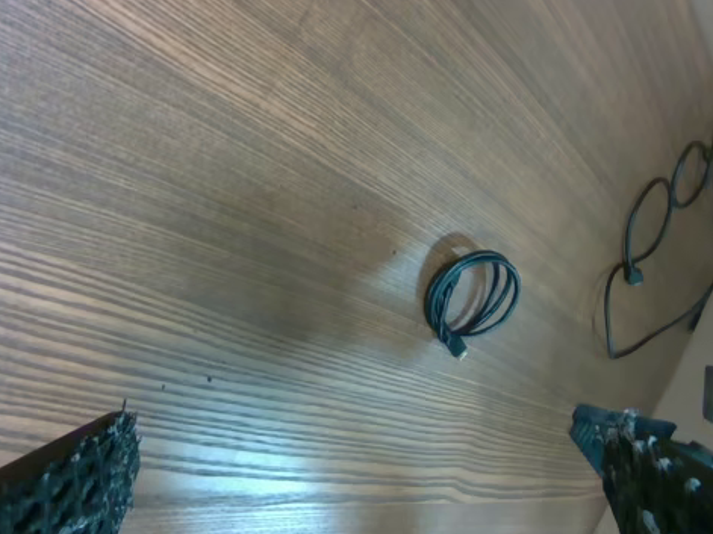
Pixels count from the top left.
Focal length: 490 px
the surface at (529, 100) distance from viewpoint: 43.8 centimetres.
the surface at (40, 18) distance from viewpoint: 23.1 centimetres.
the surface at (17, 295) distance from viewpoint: 25.9 centimetres.
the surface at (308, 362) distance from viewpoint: 38.2 centimetres.
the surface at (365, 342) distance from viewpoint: 41.2 centimetres.
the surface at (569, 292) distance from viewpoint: 58.1 centimetres.
